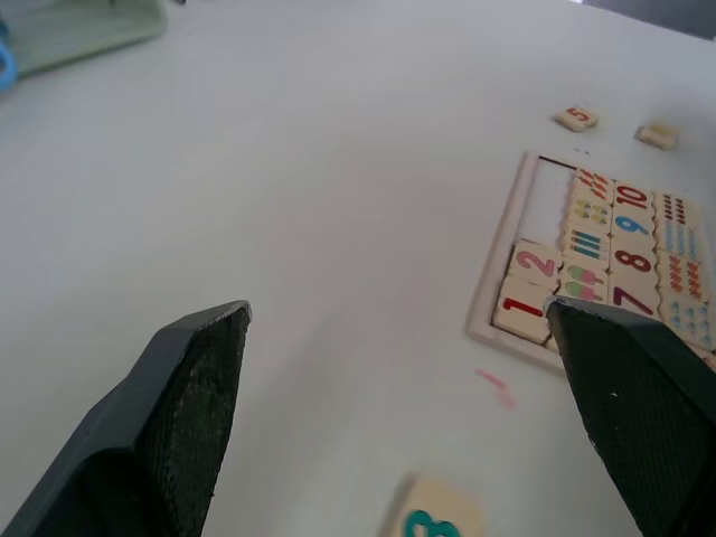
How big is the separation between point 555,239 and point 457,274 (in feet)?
0.255

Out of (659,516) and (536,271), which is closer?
(659,516)

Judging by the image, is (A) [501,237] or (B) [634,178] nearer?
(A) [501,237]

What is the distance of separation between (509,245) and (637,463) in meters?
0.204

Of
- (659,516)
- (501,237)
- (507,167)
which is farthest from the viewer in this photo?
(507,167)

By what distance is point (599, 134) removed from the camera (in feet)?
1.257

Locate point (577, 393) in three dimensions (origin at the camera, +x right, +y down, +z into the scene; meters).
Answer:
(0.045, 0.026, 0.091)

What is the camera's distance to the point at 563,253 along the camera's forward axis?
0.263 metres

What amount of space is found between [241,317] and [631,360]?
2.96 inches

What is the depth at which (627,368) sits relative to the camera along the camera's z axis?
0.074m

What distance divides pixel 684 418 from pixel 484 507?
123 mm

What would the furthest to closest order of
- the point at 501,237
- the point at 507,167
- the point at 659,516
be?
the point at 507,167, the point at 501,237, the point at 659,516

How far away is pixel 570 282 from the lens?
24.7cm

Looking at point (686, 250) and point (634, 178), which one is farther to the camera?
point (634, 178)

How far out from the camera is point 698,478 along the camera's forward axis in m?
0.061

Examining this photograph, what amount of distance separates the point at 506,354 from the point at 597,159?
0.752 feet

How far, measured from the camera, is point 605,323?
3.14 inches

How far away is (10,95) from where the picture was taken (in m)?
0.312

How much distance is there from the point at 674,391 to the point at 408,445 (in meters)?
0.130

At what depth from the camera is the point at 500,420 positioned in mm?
188

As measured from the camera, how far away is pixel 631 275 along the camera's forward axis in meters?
0.256

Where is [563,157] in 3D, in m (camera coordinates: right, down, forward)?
(0.163, -0.088, 0.348)

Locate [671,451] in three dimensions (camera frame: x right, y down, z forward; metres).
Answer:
(0.046, 0.027, 0.063)
